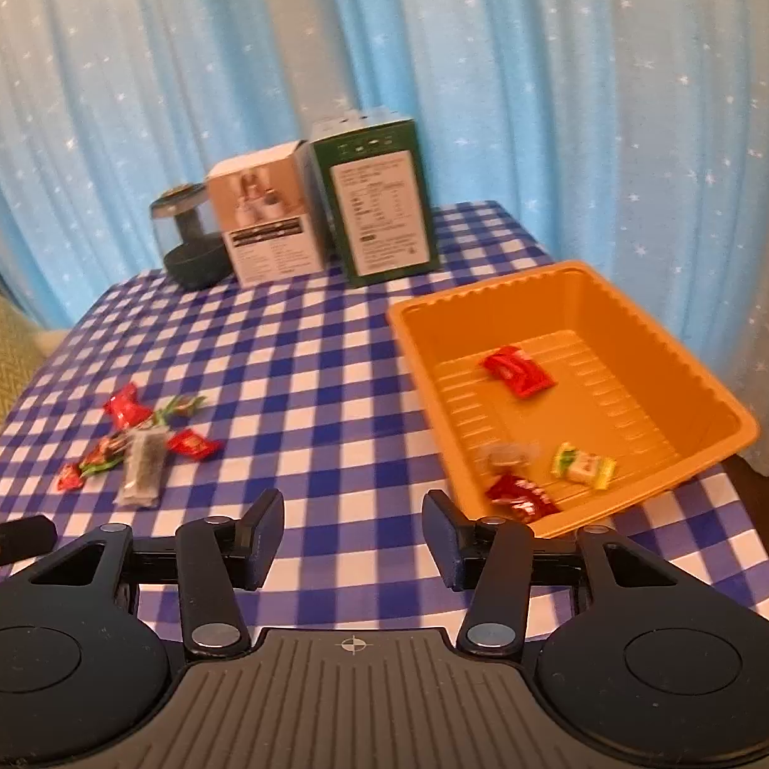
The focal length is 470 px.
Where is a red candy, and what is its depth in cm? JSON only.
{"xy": [512, 365], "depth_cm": 39.6}
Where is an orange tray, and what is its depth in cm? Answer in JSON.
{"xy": [631, 396], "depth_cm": 36.2}
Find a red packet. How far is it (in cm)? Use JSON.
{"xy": [191, 444], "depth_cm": 42.5}
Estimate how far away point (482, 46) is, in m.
0.60
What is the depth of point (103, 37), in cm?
71.0
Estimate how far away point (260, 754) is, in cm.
3.7
